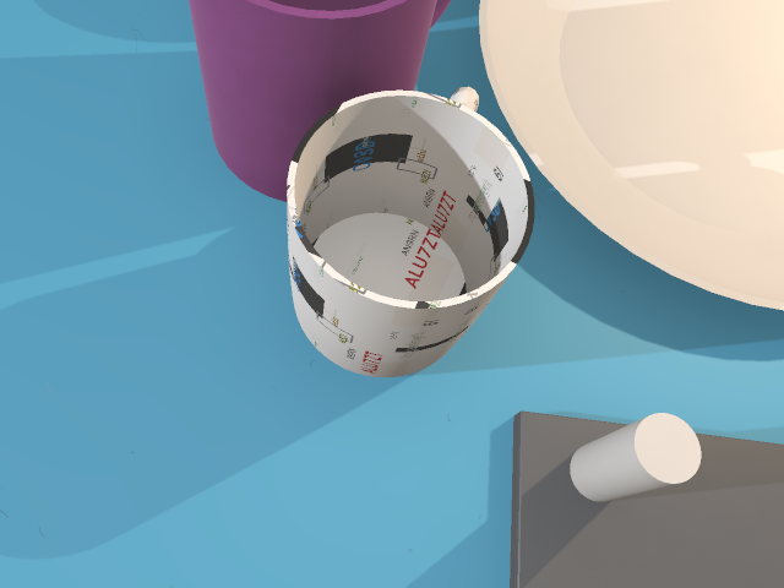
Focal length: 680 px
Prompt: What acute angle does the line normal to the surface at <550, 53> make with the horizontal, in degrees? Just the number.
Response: 71

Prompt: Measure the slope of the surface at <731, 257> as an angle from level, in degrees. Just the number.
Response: 21

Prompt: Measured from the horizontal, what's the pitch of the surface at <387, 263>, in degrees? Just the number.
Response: 0

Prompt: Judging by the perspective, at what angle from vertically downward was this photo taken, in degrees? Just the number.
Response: 24

